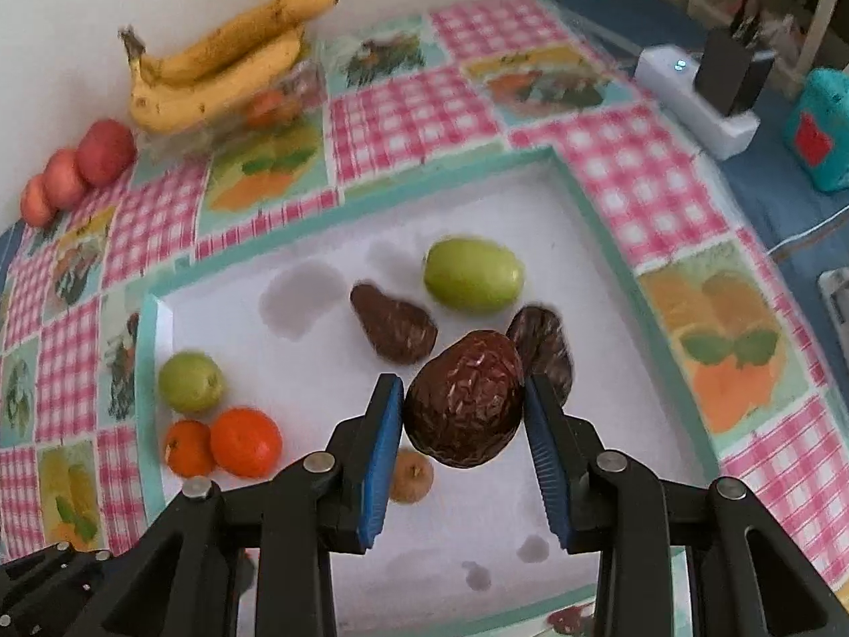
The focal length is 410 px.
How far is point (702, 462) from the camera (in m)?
0.16
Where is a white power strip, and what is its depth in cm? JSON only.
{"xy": [667, 69], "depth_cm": 28.1}
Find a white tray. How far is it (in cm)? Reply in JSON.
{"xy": [478, 531], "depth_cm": 17.1}
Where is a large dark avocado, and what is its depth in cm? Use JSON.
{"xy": [462, 407], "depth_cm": 11.2}
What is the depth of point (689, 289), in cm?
22.0
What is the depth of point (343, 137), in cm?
30.0
